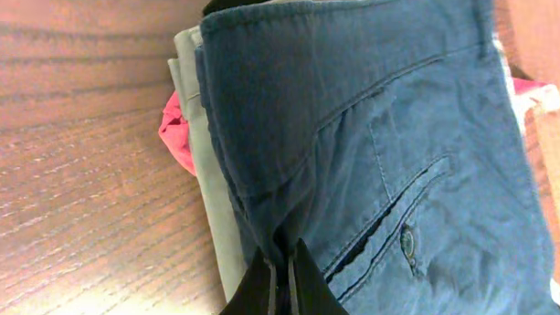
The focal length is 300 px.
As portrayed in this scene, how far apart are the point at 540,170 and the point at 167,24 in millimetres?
388

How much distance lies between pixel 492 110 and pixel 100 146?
0.923ft

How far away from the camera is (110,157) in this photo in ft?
0.54

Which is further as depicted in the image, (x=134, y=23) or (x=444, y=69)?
(x=444, y=69)

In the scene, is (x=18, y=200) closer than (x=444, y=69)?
Yes

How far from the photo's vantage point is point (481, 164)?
23.2cm

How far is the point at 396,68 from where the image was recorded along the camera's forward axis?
0.21 meters

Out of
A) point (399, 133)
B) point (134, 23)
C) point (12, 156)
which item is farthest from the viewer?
point (399, 133)

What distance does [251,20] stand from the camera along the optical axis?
14.2 cm

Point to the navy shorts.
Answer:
(384, 129)

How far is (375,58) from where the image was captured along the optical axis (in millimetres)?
199

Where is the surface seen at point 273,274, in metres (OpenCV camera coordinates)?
(-0.002, 0.030, 0.077)

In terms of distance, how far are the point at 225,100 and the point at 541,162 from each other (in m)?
0.36

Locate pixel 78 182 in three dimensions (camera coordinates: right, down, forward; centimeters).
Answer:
(-10.9, 1.3, 15.9)

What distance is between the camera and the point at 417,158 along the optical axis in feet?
0.70

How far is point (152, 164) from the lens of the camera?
173mm

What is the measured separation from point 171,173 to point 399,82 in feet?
0.54

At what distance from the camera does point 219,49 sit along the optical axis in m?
0.13
